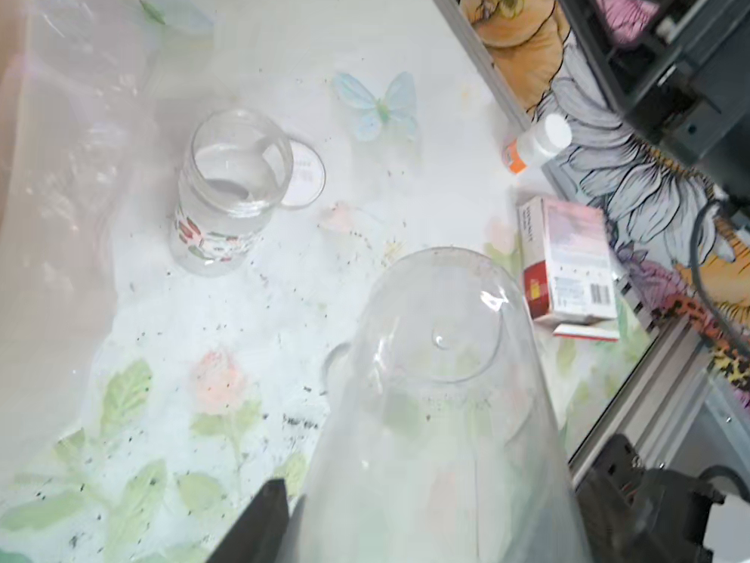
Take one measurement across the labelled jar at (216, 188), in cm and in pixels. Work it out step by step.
True span ~ 6.2 cm
Opposite edges: (178, 177), (277, 208)
Apparent span = sqrt((277 - 178)**2 + (208 - 177)**2) = 104 px
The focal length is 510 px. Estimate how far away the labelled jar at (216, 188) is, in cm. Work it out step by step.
Distance = focal length * true span / apparent span = 510 * 6.2 / 104 = 30.4 cm
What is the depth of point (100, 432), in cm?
36.6
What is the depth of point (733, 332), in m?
0.69
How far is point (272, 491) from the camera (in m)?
0.08
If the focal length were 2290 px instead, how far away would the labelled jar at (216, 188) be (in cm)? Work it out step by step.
Distance = focal length * true span / apparent span = 2290 * 6.2 / 104 = 136.5 cm
